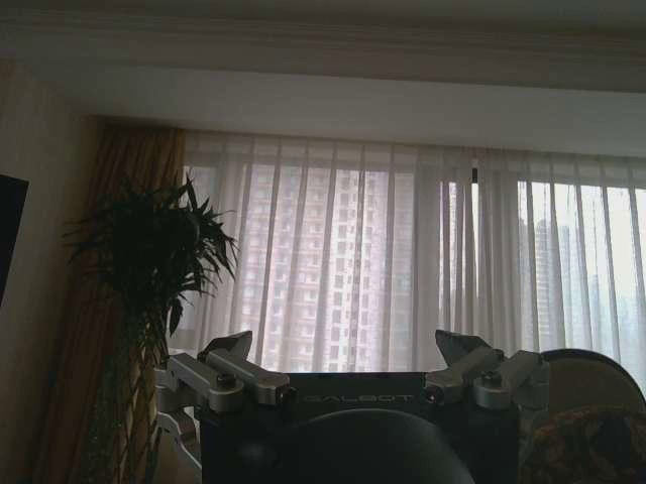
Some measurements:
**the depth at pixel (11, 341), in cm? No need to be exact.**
199 centimeters

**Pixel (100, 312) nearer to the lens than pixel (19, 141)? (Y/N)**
N

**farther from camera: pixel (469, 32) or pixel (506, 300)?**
pixel (506, 300)

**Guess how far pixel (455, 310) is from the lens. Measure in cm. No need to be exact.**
248 centimeters

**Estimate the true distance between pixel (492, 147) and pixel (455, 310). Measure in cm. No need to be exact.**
115 centimeters

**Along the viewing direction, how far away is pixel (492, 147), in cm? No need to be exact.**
273 centimeters

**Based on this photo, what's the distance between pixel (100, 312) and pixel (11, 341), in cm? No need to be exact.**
43 centimeters

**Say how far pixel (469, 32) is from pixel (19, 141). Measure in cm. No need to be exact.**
221 centimeters

